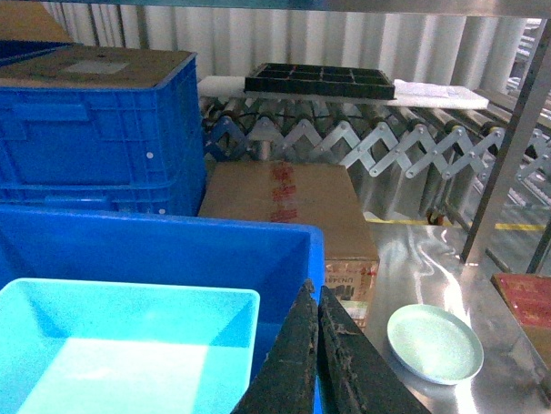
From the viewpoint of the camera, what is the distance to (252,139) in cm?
109.3

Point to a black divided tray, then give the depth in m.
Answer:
(320, 78), 1.284 m

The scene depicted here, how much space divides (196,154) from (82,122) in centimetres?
34.7

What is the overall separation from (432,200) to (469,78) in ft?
2.037

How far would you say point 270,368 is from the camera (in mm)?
68

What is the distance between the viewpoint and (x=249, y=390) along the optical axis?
0.064 m

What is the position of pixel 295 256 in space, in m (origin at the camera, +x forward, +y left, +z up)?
(0.495, -0.026, -0.067)

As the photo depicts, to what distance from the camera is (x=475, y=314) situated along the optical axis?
0.840m

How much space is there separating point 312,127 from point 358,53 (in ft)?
2.512

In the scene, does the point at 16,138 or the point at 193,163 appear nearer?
the point at 16,138

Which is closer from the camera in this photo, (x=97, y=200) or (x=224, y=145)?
(x=97, y=200)

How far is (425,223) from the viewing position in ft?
6.427

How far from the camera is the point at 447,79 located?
64.20 inches

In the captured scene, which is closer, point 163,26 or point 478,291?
point 478,291

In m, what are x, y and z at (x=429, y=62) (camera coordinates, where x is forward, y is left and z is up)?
(1.628, -0.690, 0.649)

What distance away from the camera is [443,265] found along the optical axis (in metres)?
0.990

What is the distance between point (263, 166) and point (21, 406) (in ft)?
2.545

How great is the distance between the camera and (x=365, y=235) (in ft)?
2.595

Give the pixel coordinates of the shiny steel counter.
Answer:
[419,269]
